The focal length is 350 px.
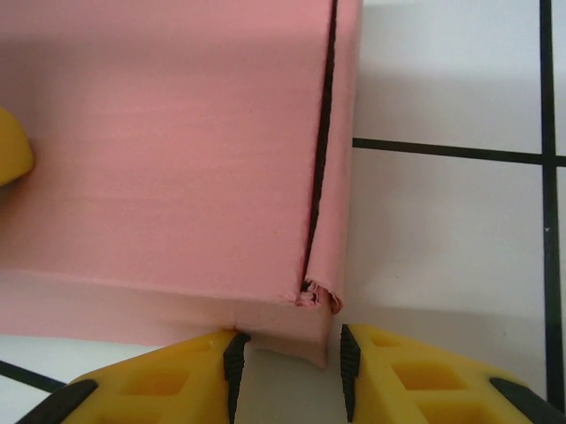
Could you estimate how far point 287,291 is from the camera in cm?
7.1

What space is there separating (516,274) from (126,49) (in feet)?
0.427

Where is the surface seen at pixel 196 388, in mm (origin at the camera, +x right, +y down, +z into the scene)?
(-15, 30, 61)

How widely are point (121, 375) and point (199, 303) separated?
0.020 meters

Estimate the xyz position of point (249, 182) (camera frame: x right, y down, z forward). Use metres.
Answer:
(-0.008, -0.008, 0.080)

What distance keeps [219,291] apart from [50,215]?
0.050 m

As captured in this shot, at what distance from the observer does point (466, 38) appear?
0.427 ft

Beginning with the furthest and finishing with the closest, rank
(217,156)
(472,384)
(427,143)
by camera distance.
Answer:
(427,143) > (217,156) > (472,384)

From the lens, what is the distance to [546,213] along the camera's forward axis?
0.100 metres

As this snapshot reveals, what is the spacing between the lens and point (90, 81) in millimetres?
101

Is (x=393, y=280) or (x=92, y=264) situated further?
(x=393, y=280)

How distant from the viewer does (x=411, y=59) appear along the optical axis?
0.131 meters

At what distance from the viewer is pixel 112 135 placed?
0.092 meters

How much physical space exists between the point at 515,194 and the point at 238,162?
0.275 ft

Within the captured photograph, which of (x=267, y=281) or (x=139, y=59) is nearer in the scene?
(x=267, y=281)

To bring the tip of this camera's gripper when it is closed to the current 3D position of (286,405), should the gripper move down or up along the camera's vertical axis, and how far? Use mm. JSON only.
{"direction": "down", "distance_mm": 18}

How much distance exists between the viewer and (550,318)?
0.090 m

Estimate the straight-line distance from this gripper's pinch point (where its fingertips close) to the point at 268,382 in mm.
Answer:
15

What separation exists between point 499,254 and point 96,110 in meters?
0.120

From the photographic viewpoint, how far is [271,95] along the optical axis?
0.287 feet

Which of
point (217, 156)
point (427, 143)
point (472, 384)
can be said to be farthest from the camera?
point (427, 143)

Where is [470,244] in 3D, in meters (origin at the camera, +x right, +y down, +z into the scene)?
(0.055, 0.008, 0.101)

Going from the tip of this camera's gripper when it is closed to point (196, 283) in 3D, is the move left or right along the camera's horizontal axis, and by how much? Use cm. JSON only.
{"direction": "left", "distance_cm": 2.0}

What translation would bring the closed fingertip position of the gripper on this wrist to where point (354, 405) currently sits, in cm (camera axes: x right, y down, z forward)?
(1.5, 1.0, -1.3)

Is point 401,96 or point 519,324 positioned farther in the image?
point 401,96

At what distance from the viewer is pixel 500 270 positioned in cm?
9.7

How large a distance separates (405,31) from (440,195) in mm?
73
